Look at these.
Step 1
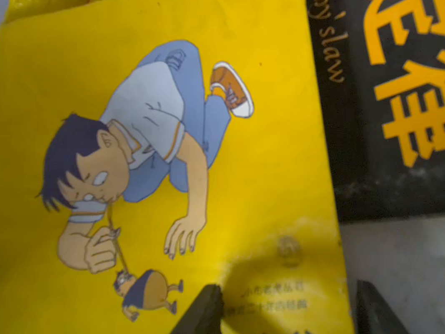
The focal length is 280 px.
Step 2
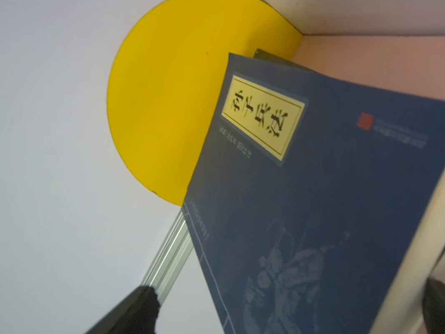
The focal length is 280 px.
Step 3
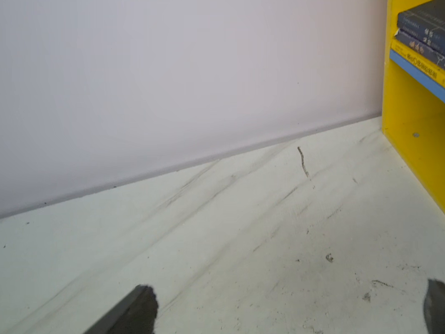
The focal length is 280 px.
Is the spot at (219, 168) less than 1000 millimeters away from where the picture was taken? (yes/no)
Yes.
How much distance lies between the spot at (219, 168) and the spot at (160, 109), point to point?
135 millimeters.
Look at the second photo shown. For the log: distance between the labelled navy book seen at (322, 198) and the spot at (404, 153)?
37 millimeters.
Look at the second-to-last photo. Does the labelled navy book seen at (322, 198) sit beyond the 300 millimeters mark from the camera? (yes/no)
No.
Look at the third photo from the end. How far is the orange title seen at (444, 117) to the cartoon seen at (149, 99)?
107 millimeters.
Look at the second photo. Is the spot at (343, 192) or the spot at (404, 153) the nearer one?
The spot at (404, 153).
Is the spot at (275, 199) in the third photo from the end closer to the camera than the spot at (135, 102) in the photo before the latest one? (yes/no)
Yes.
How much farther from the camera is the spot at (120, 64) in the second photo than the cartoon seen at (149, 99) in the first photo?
118 millimeters.
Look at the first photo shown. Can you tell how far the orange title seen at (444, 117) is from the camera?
60 millimeters.
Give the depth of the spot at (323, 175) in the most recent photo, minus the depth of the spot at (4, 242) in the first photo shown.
262 millimeters.
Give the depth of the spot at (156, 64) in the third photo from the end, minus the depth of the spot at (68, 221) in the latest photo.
-405 millimeters.
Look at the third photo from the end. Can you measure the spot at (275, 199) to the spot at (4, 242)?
123 millimeters.
